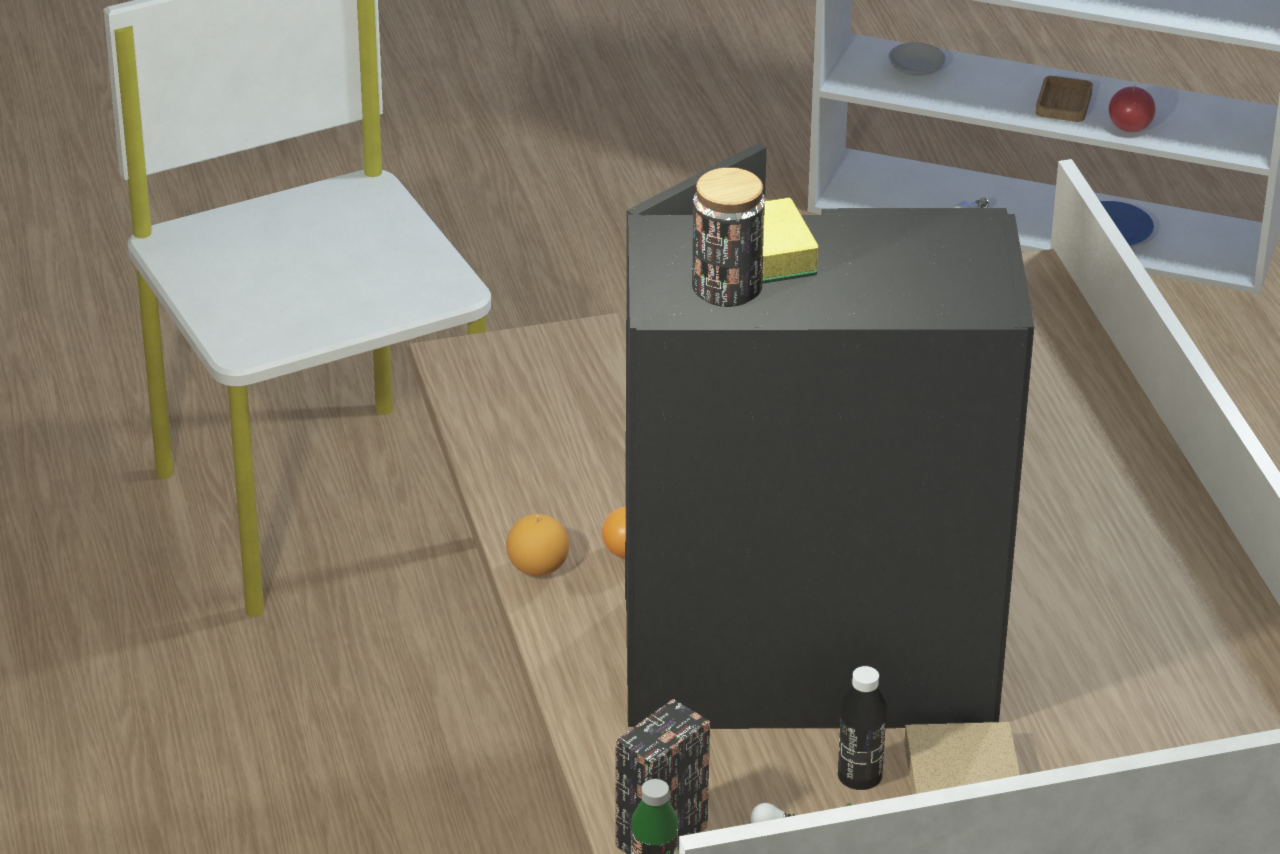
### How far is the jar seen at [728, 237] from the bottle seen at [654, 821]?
0.7m

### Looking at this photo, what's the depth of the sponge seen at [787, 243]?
4.0m

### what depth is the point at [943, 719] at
4.3m

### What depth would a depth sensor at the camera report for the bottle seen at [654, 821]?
4.0m

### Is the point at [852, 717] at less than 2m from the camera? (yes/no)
No

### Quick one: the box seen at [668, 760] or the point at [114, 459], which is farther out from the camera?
The point at [114, 459]

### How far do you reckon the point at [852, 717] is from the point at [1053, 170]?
2.4m

